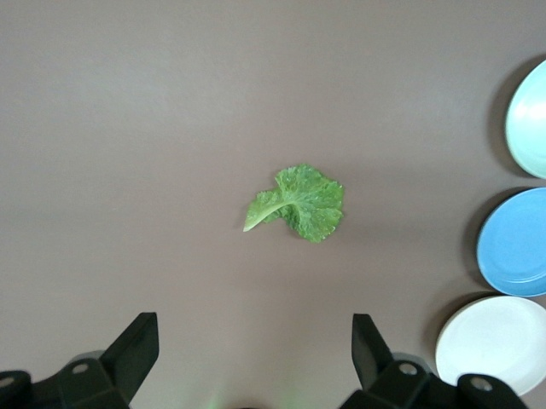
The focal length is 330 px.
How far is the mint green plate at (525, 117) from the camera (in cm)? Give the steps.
Physical size ≈ 14.3 cm
Opposite edges: (525, 77), (525, 170)
Apparent size = 170 − 77 = 93 px
Depth = focal length × physical size ÷ apparent size = 330 × 14.3 ÷ 93 = 50.7 cm
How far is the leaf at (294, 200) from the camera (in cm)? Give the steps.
Physical size ≈ 14.2 cm
Opposite edges: (256, 194), (341, 208)
Apparent size = √((341 − 256)² + (208 − 194)²) = 86 px
Depth = focal length × physical size ÷ apparent size = 330 × 14.2 ÷ 86 = 54.5 cm
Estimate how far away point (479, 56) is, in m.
0.51
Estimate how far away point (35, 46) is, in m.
0.49
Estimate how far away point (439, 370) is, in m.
0.62
